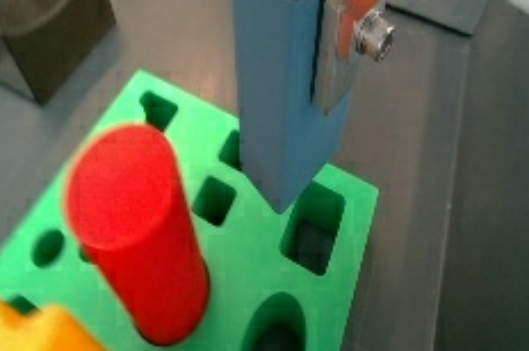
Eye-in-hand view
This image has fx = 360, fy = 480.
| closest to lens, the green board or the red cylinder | the red cylinder |
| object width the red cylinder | 4.6 centimetres |
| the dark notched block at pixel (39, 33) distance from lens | 35.2 centimetres |
